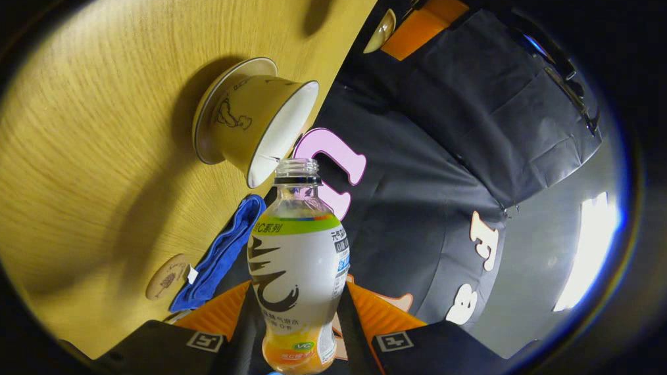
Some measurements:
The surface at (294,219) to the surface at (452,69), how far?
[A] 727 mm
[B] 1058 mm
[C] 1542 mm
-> [B] 1058 mm
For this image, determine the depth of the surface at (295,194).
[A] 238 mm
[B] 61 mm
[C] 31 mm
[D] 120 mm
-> [D] 120 mm
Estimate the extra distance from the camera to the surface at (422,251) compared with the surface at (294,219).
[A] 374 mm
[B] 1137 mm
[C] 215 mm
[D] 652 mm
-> [D] 652 mm
